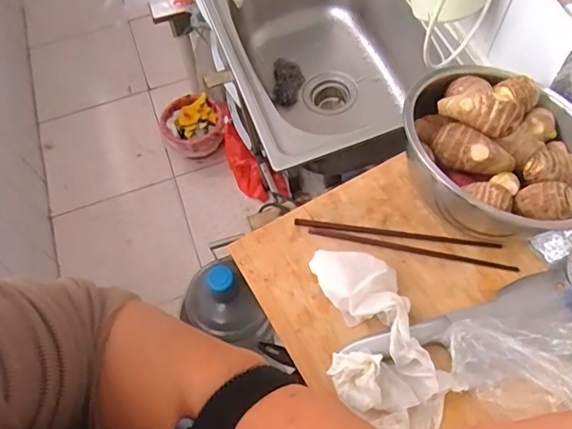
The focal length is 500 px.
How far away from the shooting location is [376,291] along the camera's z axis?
1.825ft

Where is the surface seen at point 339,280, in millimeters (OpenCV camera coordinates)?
(59, 72, 550)

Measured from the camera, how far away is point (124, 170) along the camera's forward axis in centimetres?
165.3

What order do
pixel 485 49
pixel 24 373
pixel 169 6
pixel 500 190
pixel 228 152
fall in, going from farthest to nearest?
pixel 228 152 > pixel 169 6 > pixel 485 49 > pixel 500 190 > pixel 24 373

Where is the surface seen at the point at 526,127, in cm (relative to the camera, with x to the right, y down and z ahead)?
(29.5, -10.7, 61.8)

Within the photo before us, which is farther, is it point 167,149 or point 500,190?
point 167,149

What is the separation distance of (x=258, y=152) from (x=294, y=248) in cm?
82.2

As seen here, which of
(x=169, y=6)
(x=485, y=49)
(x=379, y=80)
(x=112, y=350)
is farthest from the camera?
(x=169, y=6)

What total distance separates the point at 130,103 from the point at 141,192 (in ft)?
1.249

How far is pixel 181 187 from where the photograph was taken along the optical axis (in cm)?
161.0

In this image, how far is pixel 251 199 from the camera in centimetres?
154.0

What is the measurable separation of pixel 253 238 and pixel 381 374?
218mm

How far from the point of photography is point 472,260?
1.949ft

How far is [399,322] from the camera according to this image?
1.714 feet

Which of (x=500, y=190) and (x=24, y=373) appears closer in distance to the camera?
(x=24, y=373)

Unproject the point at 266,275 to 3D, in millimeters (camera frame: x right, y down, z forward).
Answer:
(-23, 72, 597)

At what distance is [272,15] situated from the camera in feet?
3.748

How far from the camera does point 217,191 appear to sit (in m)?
1.581

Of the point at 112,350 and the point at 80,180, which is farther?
the point at 80,180

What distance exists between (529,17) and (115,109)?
1.441 m

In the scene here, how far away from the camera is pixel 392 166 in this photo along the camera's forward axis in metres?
0.666

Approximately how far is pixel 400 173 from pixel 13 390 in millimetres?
523

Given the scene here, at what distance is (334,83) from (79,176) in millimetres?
974
